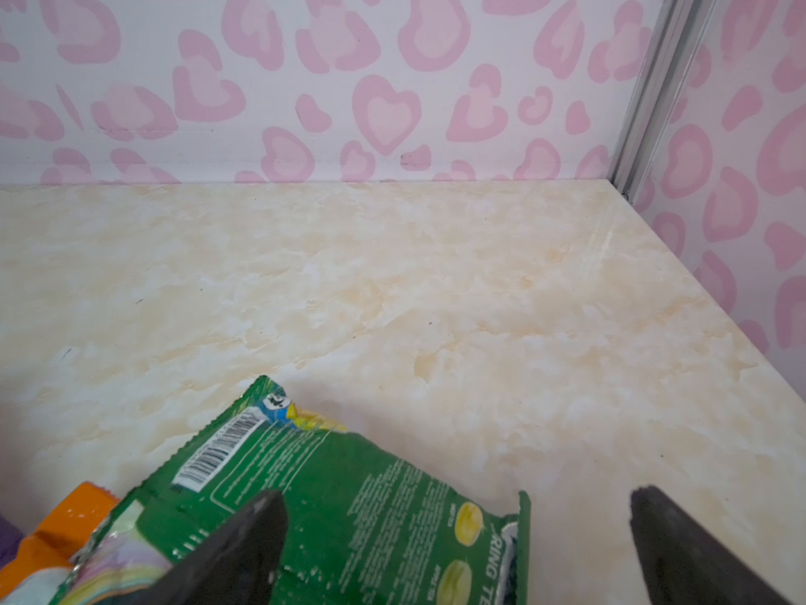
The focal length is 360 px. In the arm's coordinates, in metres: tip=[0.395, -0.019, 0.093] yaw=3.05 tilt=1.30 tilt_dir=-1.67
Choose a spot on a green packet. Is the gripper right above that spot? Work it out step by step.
Green packet: at (396, 551)
Going straight down, the gripper lands at: (447, 569)
Offset right in the picture ≈ -0.018 m
Offset up in the picture ≈ 0.003 m
Picture right, in the arm's axes = (cos(yaw), sin(yaw)) = (cos(3.05), sin(3.05)) = (-0.996, 0.091)
Picture up, in the arm's axes = (-sin(yaw), cos(yaw)) = (-0.091, -0.996)
Move = offset right × picture right + offset up × picture up = -0.018 × (-0.996, 0.091) + 0.003 × (-0.091, -0.996) = (0.018, -0.005) m
Target = tip + move = (0.395, -0.019) + (0.018, -0.005) = (0.413, -0.024) m
Distance to move = √(0.018² + (-0.005)²) = 0.019 m
Lined up (within 0.02 m)? 0.019 < 0.02, so yes
